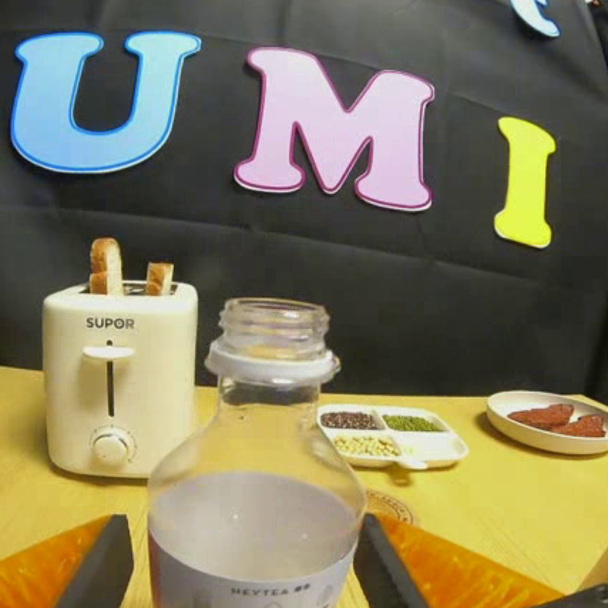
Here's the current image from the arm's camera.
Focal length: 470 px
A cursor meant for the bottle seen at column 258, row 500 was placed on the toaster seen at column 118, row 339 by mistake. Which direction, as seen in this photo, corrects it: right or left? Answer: Right
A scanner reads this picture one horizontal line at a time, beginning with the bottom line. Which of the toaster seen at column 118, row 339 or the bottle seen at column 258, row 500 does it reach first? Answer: The bottle
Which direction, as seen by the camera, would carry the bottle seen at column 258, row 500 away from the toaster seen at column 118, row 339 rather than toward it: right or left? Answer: Right
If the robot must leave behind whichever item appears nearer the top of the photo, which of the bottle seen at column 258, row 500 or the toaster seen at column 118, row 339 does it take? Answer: The bottle
